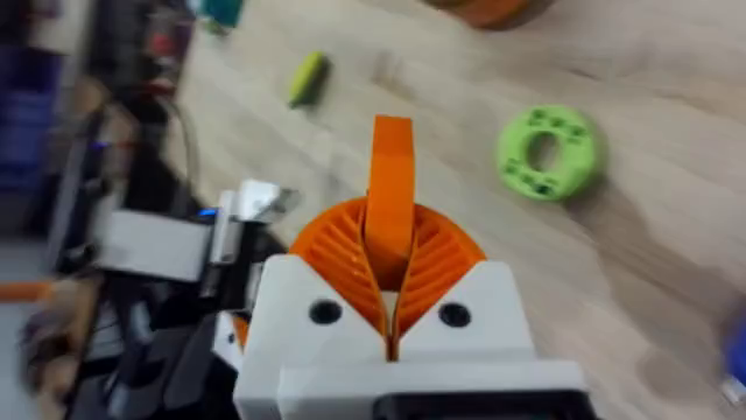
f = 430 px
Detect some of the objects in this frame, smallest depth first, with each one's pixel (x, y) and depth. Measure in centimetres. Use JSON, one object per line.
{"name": "orange round object", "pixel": [373, 243], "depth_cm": 11.8}
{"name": "green ring", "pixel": [578, 160], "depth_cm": 36.8}
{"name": "yellow-green marker", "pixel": [307, 84], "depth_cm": 64.1}

